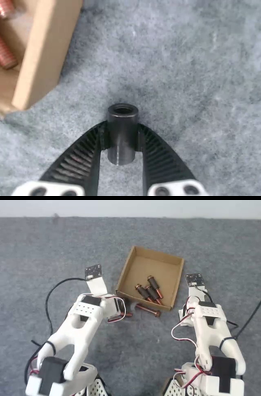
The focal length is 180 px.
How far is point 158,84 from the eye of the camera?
0.379 feet

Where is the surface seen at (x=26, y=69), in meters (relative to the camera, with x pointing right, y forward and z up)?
(-0.042, 0.073, 0.011)

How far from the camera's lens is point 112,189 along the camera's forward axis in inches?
5.17

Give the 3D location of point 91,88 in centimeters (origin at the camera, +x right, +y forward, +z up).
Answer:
(-2.7, 11.6, 0.6)

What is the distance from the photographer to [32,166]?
127 mm

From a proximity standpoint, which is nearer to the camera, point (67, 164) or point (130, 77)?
point (67, 164)

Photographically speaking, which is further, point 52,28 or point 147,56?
point 147,56

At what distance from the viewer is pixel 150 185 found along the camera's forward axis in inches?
3.07

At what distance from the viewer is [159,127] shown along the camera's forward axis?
4.81 inches

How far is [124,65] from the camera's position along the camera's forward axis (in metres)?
0.113

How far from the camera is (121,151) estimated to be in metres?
0.112

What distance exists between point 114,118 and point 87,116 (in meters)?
0.025

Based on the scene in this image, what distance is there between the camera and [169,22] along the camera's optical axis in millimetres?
107

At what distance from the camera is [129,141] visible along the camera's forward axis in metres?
0.110

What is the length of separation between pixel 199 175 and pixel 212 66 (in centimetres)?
7.7

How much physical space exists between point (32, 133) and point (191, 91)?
0.107 m

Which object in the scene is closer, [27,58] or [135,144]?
[27,58]

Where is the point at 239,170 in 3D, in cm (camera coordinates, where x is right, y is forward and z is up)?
(7.4, 13.0, -5.1)

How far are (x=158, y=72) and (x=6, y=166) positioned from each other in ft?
0.400

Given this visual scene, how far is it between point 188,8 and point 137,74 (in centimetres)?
4.7
